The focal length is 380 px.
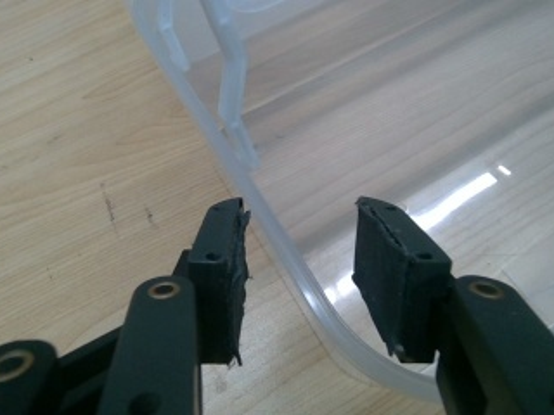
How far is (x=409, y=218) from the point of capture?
92 mm

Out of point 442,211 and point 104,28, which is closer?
point 442,211

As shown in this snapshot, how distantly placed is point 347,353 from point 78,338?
0.443 ft

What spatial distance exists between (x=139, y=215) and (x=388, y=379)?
0.516 feet

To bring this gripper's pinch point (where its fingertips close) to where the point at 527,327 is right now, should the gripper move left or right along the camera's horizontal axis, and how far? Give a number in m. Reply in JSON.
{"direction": "right", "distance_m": 0.035}

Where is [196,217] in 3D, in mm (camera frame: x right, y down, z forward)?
(-46, 5, 215)

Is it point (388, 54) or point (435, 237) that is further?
point (388, 54)

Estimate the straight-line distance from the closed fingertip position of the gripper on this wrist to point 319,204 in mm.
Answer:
99

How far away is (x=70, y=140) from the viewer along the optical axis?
250 millimetres

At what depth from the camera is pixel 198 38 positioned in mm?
284

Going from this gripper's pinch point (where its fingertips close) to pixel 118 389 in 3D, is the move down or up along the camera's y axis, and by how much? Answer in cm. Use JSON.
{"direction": "down", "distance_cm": 1.7}

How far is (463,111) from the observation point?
0.231m

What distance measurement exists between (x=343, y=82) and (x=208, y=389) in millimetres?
200

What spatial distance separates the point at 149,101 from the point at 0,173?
11.0 centimetres

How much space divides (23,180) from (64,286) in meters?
0.086

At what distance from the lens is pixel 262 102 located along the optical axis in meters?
0.249

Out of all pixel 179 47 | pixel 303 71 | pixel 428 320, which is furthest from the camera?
pixel 179 47

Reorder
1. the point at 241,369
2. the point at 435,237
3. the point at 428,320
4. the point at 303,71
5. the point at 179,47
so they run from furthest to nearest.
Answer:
the point at 179,47 → the point at 303,71 → the point at 435,237 → the point at 241,369 → the point at 428,320

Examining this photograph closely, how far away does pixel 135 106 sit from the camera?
0.848 feet

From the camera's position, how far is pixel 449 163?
216 millimetres

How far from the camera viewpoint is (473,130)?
0.737ft

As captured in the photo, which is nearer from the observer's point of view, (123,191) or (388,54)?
(123,191)

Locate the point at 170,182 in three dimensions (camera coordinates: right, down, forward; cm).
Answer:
(-6.5, -1.5, 22.7)

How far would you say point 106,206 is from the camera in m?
0.223

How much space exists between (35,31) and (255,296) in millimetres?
297

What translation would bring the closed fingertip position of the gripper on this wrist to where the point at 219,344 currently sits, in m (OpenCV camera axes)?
(-0.017, 0.022, -0.034)

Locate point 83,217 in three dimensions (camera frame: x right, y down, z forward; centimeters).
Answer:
(-11.6, 0.6, 22.2)
